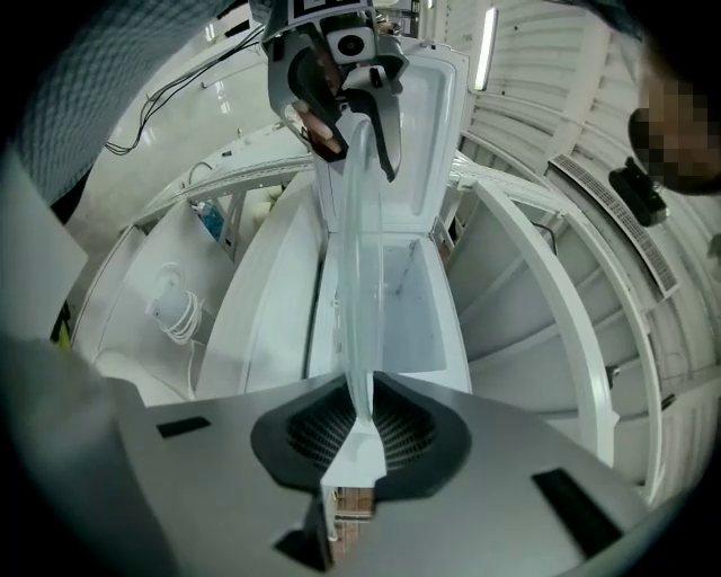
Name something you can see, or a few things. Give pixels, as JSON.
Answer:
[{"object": "plate", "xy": [357, 292]}]

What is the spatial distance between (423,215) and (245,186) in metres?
0.456

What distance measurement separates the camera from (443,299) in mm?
288

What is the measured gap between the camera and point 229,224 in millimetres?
486

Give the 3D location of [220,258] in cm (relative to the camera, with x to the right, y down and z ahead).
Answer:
(-51.1, -9.9, 50.2)

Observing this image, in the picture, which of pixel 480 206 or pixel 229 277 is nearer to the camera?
pixel 480 206

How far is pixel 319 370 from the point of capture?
234mm

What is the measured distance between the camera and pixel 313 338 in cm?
26.8

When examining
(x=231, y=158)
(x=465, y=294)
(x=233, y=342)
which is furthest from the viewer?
(x=231, y=158)

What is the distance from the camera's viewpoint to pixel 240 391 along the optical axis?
113 mm

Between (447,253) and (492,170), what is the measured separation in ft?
1.016

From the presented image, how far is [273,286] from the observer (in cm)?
18.3

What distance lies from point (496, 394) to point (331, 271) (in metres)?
0.471

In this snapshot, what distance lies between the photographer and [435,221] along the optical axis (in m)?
0.341

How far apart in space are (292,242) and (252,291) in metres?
0.097

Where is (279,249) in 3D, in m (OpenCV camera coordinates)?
(-0.104, -0.046, 0.199)

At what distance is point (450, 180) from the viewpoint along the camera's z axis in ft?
1.132

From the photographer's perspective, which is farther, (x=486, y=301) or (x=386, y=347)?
(x=386, y=347)
